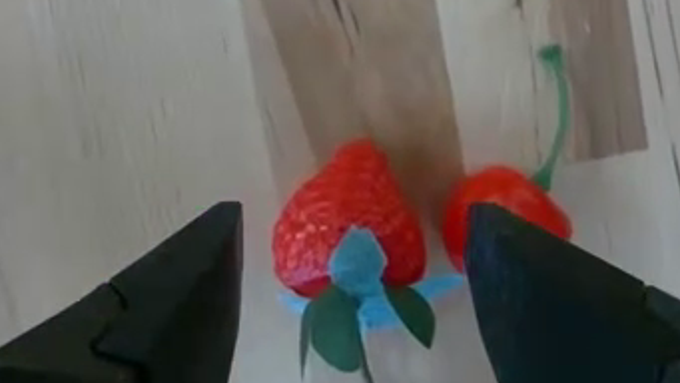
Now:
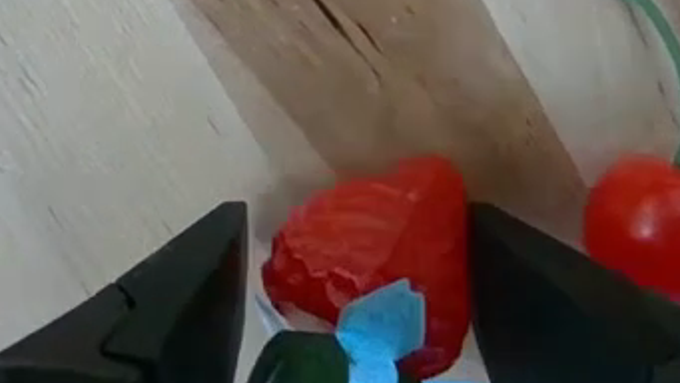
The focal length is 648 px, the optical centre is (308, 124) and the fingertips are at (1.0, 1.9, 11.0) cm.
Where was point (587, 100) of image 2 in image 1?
[485, 119]
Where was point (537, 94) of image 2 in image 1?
[454, 103]
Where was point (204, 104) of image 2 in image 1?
[225, 28]
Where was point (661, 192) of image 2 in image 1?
[509, 188]
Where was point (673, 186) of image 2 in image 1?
[518, 187]
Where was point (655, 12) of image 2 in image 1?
[562, 87]
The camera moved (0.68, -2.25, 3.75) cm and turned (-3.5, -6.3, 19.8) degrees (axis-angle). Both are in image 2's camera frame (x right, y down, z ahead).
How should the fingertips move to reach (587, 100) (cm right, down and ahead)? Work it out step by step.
Same point in image 1: (485, 119)
Lens distortion: small
Without the rotation = (485, 119) rotated by (3.5, 6.3, -19.8) degrees = (544, 4)
Parallax in y = 4 - 100 = -96 px
Pixels from centre = 4 - 124 = -120 px
Depth = (focal length * move down - pixels from centre * move ahead) / parallax = (648 * (-2.25) - (-120) * 3.75) / (-96) = (-1458 - (-450)) / (-96) = -1008 / (-96) = 10.5 cm
Right of the camera = (x - centre x) * depth / focal length = (587 - 308) * 10.5 / 648 = 4.5 cm
Down from the camera = (y - centre y) * depth / focal length = (100 - 124) * 10.5 / 648 = -0.4 cm
From the fingertips = (right, down, depth) - fingertips = (4.5, -0.4, 10.5) - (1.0, 1.9, 11.0) = (3.5, -2.3, -0.5) cm
Between the fingers? no
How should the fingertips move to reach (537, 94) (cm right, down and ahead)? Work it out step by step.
Same point in image 1: (454, 103)
Lens distortion: small
Without the rotation = (454, 103) rotated by (3.5, 6.3, -19.8) degrees = (507, 0)
Parallax in y = 0 - 94 = -94 px
Pixels from centre = 0 - 124 = -124 px
Depth = (focal length * move down - pixels from centre * move ahead) / parallax = (648 * (-2.25) - (-124) * 3.75) / (-94) = (-1458 - (-465)) / (-94) = -993 / (-94) = 10.6 cm
Right of the camera = (x - centre x) * depth / focal length = (537 - 308) * 10.6 / 648 = 3.7 cm
Down from the camera = (y - centre y) * depth / focal length = (94 - 124) * 10.6 / 648 = -0.5 cm
From the fingertips = (right, down, depth) - fingertips = (3.7, -0.5, 10.6) - (1.0, 1.9, 11.0) = (2.7, -2.4, -0.4) cm
Between the fingers? no
